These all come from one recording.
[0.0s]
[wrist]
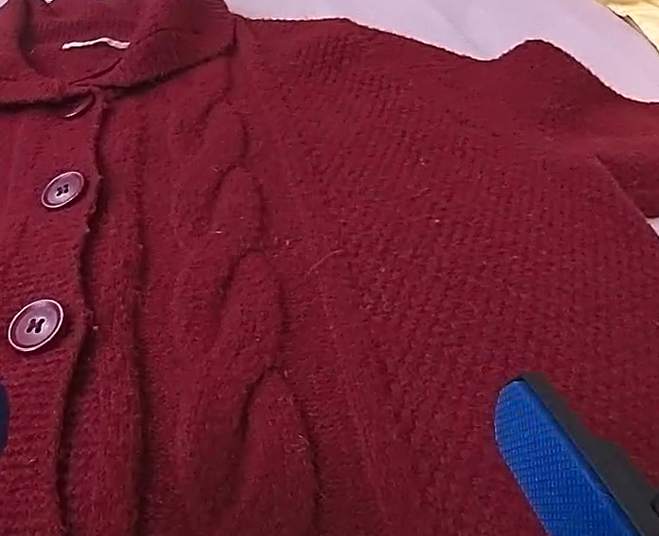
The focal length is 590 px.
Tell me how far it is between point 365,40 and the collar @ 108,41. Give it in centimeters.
Around 17.8 cm
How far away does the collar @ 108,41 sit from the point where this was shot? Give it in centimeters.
Around 36.4 cm
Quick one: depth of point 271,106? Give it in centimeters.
Around 30.6 cm
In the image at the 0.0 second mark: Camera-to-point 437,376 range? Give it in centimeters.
Around 18.8 cm
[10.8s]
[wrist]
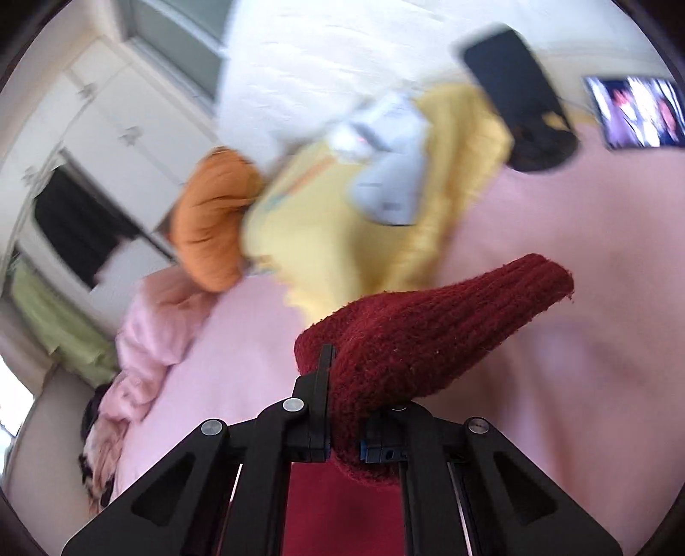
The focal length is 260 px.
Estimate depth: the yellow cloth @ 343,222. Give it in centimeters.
Around 21.4 cm
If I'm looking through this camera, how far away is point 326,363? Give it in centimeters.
Around 9.7 cm
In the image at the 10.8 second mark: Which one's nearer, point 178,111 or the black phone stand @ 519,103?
The black phone stand @ 519,103
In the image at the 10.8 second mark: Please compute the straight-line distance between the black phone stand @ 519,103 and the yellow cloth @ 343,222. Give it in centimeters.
Around 20.7 cm
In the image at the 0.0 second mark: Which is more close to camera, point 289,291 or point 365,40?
Point 289,291
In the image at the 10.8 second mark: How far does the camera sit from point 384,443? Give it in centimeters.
Around 6.6 cm
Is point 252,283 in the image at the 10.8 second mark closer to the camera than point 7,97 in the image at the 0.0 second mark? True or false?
False
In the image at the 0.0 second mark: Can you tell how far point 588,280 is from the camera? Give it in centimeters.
Around 22.5 cm
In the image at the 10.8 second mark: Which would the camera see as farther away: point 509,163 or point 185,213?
Point 185,213
